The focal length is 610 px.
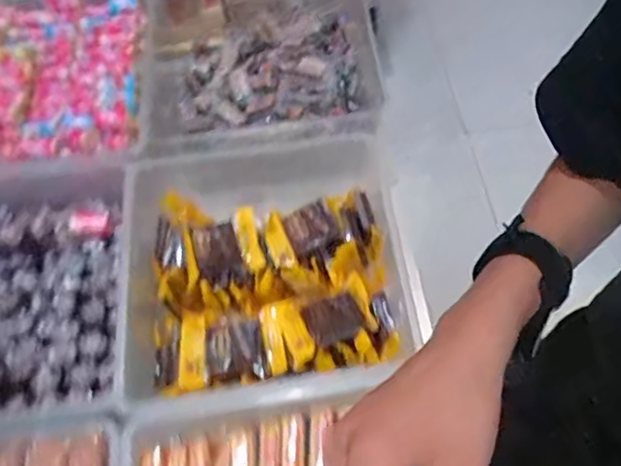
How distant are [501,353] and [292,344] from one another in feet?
1.08

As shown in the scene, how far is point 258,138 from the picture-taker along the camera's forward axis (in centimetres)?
72.6

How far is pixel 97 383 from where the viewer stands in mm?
632

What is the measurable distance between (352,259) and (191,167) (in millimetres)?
216

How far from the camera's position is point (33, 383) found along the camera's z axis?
62.1 cm

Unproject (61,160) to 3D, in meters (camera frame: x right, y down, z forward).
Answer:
(-0.284, -0.083, 0.715)

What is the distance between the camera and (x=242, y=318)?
672mm

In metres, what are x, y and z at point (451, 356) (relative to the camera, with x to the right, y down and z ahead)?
(0.077, 0.067, 0.326)

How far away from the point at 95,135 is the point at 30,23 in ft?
0.68

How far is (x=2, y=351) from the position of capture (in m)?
0.66

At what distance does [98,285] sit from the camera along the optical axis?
67.2 cm

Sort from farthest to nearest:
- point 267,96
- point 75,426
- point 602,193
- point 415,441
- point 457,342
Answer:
point 267,96
point 75,426
point 602,193
point 457,342
point 415,441

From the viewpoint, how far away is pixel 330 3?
63.20 inches

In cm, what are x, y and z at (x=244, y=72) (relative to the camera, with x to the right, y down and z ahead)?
(-8.6, -21.0, 80.4)

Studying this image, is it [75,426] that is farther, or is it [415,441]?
[75,426]

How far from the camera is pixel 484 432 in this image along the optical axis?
0.31 metres

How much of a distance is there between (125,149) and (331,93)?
0.898 feet

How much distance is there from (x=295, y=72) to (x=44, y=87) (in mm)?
308

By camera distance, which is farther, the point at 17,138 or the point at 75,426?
the point at 17,138

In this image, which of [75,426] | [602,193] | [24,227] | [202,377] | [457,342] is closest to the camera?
[457,342]

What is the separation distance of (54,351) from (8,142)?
0.25m

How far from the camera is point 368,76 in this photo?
83.4 centimetres

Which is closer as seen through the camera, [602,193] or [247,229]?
[602,193]
